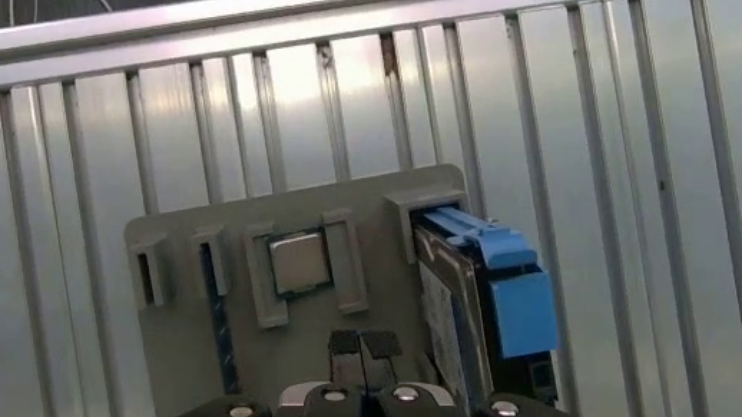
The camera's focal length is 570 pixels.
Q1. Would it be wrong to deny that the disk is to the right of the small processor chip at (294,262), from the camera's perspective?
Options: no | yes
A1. yes

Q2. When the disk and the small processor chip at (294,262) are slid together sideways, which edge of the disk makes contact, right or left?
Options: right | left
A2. left

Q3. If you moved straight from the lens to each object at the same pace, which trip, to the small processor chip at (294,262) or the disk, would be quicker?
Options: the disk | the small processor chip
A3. the disk

